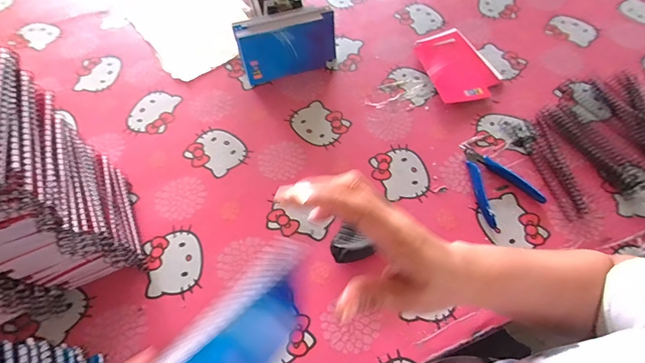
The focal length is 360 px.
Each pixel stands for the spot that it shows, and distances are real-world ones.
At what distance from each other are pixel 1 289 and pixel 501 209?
0.569 meters

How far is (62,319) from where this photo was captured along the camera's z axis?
1.339ft

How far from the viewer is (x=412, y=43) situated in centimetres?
62.2

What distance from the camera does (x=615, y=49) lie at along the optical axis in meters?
0.624

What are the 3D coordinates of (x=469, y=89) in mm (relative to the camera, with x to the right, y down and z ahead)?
(227, -142, 563)

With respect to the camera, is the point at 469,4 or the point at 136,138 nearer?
the point at 136,138

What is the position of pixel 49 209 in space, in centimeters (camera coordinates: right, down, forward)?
(-22.0, 2.2, 28.8)

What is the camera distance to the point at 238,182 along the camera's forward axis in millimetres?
499

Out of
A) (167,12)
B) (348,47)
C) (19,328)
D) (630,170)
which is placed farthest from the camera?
(167,12)

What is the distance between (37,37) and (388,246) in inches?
29.79

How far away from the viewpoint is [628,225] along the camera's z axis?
464mm

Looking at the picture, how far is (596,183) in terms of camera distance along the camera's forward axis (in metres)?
0.488

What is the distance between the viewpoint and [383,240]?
0.712 ft

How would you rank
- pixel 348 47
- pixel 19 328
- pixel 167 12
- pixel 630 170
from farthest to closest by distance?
pixel 167 12, pixel 348 47, pixel 630 170, pixel 19 328

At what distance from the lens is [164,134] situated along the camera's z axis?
21.17 inches

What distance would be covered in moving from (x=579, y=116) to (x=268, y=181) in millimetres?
466

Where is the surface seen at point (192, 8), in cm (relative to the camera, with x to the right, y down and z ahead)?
(-24.6, -32.8, 68.3)

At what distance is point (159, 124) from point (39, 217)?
0.938ft

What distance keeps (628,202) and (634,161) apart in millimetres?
66

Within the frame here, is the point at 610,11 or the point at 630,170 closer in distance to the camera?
the point at 630,170

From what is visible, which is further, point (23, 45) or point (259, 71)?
point (23, 45)

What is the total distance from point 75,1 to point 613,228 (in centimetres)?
96.9

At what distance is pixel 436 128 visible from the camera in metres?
0.538
